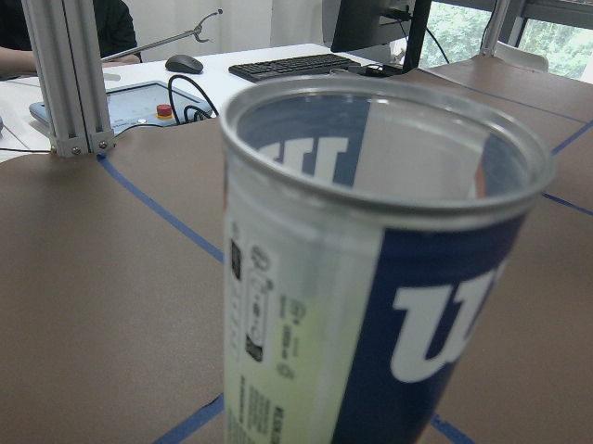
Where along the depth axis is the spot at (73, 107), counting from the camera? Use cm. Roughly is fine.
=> 49
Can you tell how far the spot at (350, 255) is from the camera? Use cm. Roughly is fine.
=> 8
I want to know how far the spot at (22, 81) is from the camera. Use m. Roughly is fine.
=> 1.04
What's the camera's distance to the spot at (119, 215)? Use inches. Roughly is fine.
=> 17
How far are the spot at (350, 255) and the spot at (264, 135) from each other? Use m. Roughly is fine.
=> 0.05
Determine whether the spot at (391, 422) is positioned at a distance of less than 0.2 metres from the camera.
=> Yes.
